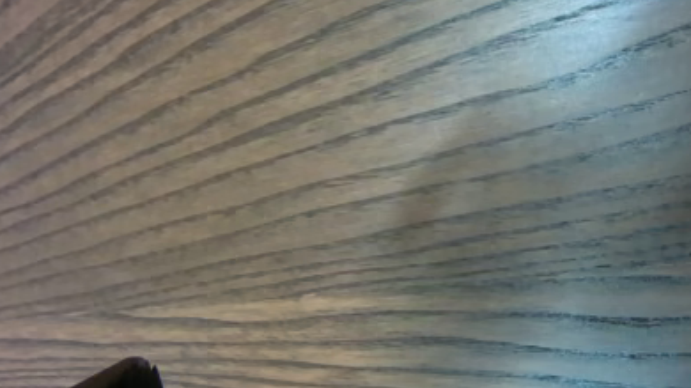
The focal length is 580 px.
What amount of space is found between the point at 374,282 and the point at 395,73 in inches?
2.32

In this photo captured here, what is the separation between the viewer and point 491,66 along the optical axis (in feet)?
0.424

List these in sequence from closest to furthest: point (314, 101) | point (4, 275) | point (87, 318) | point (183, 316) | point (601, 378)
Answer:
point (601, 378) < point (314, 101) < point (183, 316) < point (87, 318) < point (4, 275)

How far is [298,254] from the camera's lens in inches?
6.90

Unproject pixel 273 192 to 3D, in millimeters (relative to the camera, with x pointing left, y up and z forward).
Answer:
(20, 1, 174)

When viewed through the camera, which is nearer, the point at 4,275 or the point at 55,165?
the point at 55,165

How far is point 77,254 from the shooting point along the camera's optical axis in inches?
9.12

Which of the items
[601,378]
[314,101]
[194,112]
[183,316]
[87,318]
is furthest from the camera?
[87,318]

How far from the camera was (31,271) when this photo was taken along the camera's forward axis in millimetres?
251

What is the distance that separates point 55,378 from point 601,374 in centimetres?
22.7

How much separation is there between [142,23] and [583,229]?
0.141 meters

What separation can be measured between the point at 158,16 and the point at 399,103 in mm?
82

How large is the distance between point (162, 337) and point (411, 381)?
3.92 inches

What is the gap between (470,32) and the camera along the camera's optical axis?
130 millimetres

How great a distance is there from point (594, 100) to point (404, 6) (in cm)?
5.0

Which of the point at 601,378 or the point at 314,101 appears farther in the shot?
the point at 314,101

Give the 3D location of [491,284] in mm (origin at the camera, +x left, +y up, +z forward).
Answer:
(-38, -23, 144)

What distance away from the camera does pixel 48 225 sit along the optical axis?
23.6 cm

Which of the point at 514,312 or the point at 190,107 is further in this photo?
the point at 190,107

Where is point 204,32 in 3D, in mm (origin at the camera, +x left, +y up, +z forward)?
(40, 46, 171)

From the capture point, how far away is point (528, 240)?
136 millimetres

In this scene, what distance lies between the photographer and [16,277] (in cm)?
25.7

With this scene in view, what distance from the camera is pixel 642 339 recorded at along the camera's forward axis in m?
0.127
